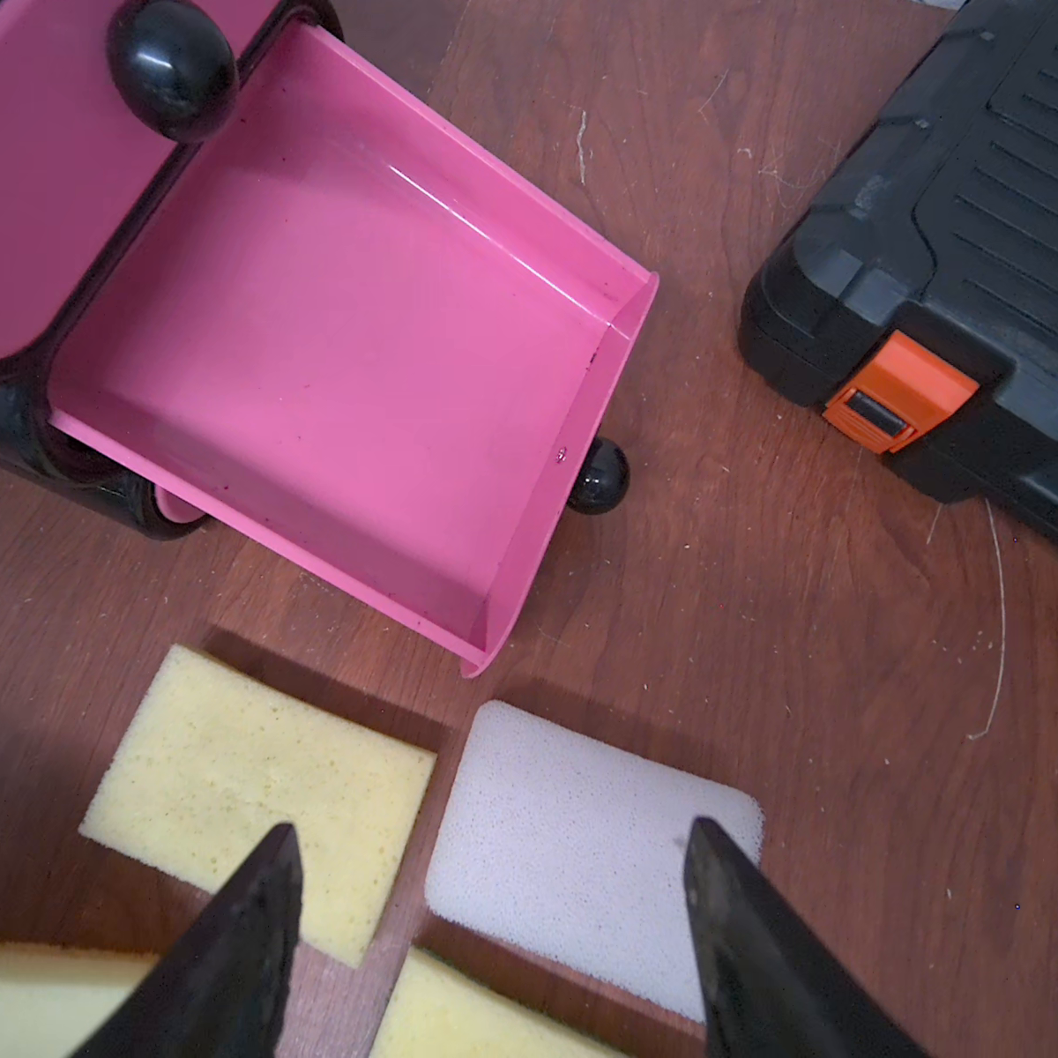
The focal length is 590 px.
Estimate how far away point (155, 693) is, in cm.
23.4
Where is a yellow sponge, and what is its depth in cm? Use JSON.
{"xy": [235, 758], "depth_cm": 22.8}
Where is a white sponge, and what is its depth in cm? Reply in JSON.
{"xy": [558, 857], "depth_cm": 21.5}
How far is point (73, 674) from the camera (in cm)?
25.3
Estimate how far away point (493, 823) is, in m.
0.218
